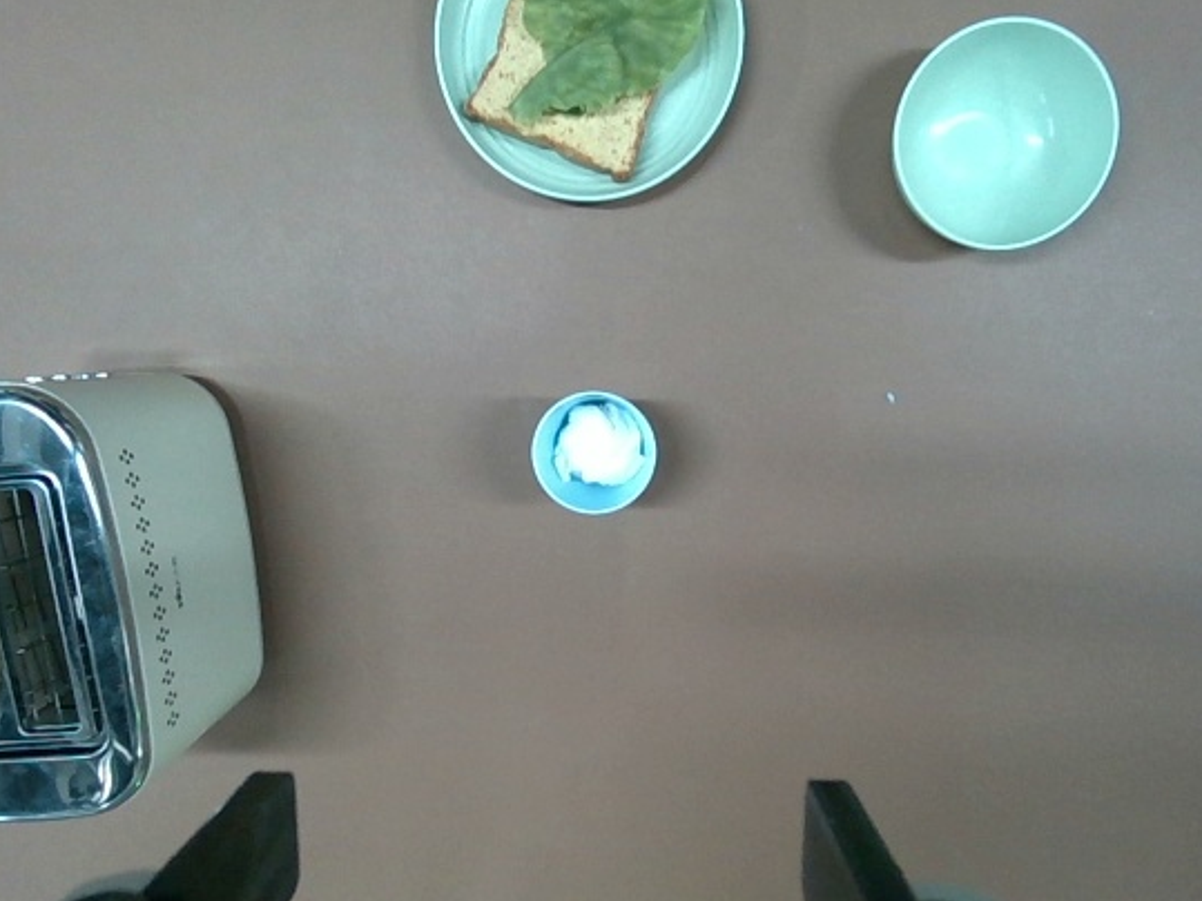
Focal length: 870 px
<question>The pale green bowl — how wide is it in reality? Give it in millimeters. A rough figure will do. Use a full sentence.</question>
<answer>The real width of the pale green bowl is roughly 132 millimetres.</answer>
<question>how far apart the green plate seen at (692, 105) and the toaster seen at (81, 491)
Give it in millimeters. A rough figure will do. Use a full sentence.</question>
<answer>distance from the green plate seen at (692, 105) to the toaster seen at (81, 491) is roughly 437 millimetres</answer>
